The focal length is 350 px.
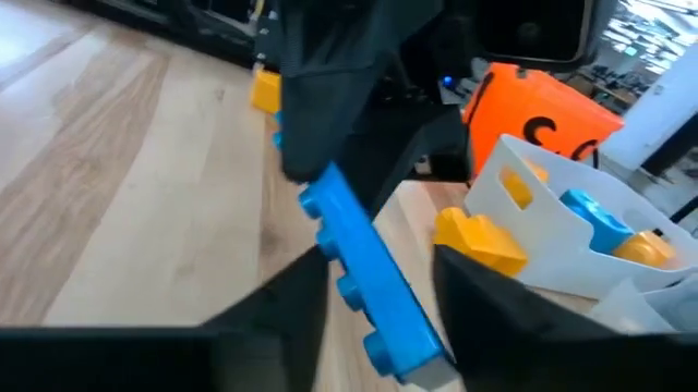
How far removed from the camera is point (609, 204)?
420 millimetres

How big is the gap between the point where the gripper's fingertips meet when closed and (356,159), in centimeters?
5.1

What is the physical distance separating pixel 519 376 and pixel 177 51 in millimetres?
448

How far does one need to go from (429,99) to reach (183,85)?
0.895 ft

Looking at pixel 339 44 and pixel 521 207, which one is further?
pixel 521 207

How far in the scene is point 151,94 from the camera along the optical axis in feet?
1.015

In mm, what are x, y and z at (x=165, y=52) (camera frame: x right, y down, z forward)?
(-200, -157, 382)

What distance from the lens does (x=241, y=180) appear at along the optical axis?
0.271 meters

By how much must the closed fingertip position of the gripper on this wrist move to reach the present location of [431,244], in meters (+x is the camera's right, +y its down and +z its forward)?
(0.059, 0.021, 0.198)

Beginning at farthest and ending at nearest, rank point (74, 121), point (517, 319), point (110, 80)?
1. point (110, 80)
2. point (74, 121)
3. point (517, 319)

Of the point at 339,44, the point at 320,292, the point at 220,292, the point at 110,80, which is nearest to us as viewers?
the point at 320,292

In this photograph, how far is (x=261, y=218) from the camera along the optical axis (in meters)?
0.247

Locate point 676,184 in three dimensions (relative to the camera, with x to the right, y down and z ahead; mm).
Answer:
(4249, -179, 4592)

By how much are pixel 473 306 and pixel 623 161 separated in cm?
608.2

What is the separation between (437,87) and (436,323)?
6.05 inches

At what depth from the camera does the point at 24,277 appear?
157mm

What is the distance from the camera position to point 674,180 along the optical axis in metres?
4.729

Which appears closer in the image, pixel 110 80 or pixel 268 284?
pixel 268 284

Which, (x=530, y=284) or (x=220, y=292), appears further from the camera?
(x=530, y=284)

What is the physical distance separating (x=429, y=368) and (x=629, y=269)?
32.7 centimetres

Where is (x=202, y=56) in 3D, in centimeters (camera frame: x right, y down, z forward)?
(-17.4, -16.8, 41.7)

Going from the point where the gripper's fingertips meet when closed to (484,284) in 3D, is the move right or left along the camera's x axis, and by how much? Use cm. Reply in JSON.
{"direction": "right", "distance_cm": 1.9}

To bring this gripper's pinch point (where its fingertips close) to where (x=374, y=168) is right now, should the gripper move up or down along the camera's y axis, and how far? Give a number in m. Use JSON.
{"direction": "up", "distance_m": 0.030}

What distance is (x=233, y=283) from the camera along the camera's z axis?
7.80 inches

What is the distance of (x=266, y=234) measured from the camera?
23.8 cm

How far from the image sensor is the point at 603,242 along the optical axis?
12.77 inches

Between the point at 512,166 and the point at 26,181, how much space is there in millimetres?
359
